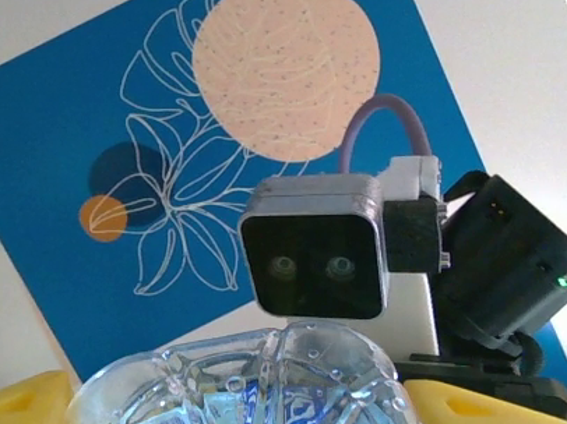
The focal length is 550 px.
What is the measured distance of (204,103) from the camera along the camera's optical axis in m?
0.692

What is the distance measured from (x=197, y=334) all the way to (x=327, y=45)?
0.415m

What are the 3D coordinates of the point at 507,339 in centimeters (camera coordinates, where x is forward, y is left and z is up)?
(25.9, -10.2, -5.8)

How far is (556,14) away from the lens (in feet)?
2.435

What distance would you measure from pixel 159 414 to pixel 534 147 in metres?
0.776

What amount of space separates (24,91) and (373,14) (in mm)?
451

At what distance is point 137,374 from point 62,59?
0.663m

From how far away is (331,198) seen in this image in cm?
16.1

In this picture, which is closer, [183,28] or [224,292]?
[183,28]

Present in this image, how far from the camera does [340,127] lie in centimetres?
72.1

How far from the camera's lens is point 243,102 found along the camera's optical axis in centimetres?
69.9

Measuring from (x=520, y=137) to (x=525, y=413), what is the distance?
0.746 metres

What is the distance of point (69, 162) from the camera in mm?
679

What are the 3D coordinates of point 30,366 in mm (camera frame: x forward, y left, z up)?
(708, 338, -206)

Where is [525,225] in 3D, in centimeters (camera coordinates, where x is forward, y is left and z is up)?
(22.8, -9.7, -0.5)

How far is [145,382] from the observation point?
8.5 cm

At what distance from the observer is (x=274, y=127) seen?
709mm

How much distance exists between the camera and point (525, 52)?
74.3cm

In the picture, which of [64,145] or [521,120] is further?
[521,120]

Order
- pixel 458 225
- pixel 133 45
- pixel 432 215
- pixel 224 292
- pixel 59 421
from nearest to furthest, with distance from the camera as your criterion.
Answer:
1. pixel 59 421
2. pixel 432 215
3. pixel 458 225
4. pixel 133 45
5. pixel 224 292

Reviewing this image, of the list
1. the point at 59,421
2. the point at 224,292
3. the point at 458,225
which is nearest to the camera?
the point at 59,421

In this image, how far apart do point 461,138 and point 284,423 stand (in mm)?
713

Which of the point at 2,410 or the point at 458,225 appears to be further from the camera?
the point at 458,225
